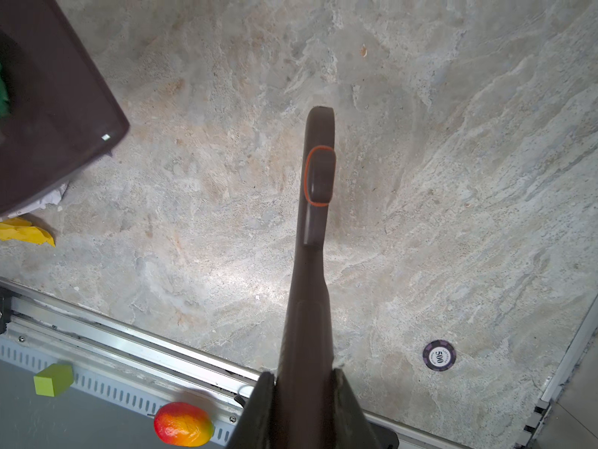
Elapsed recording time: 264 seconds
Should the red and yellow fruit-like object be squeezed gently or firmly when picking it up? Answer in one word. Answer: Gently
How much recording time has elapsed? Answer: 264 seconds
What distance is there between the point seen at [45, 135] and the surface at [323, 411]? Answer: 0.195m
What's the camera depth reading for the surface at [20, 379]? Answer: 0.389m
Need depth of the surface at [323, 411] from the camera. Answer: 0.071m
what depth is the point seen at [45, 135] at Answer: 0.145m
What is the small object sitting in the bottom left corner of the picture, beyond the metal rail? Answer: A green cube
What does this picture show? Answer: A gripper holds a long brown handle over a grey-beige marbled floor, with a dark brown object at the upper left, a round disc at the lower right, and metal rails, a block and a fruit-like object near the edges.
